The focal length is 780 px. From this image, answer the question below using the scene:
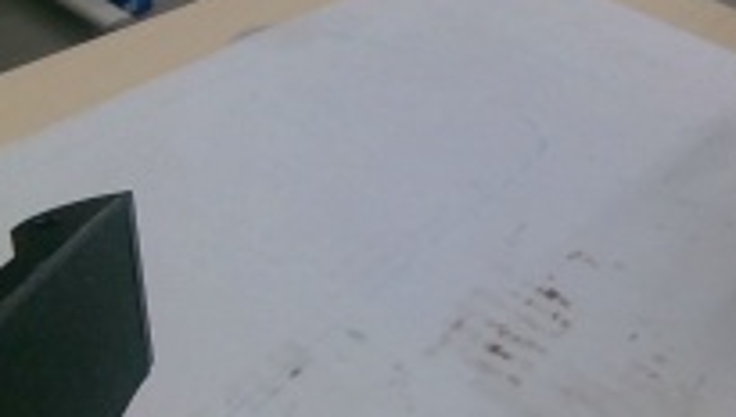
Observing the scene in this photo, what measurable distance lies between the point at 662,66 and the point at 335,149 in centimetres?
25.5

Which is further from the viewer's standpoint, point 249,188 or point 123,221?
point 249,188

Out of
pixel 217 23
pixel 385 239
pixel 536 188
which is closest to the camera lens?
pixel 385 239

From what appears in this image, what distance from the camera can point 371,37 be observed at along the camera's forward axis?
52.9cm

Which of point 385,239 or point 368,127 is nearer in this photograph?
point 385,239

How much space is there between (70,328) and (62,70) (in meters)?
0.46

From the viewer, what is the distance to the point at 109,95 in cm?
47.2

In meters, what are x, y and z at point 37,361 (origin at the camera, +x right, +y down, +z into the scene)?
(-0.031, 0.015, 0.075)

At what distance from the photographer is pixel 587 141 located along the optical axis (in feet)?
1.51

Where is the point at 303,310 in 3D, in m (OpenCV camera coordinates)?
(-0.028, 0.045, 0.344)

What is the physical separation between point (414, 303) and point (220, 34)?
0.28m

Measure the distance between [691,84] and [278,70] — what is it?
277mm

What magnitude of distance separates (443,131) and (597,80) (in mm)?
129

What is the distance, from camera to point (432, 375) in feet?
1.06

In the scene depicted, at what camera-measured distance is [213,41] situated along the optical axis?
1.748ft

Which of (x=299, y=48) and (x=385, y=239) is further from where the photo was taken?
(x=299, y=48)

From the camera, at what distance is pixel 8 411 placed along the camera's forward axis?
0.07m

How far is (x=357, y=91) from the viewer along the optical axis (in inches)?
18.82

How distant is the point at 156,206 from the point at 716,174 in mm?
312

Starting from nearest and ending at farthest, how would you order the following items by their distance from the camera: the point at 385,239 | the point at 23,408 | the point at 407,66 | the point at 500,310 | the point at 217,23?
1. the point at 23,408
2. the point at 500,310
3. the point at 385,239
4. the point at 407,66
5. the point at 217,23

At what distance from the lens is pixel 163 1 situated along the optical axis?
6.271ft

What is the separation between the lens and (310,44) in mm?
515

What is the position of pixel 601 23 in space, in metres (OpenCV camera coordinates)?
(0.174, -0.138, 0.576)
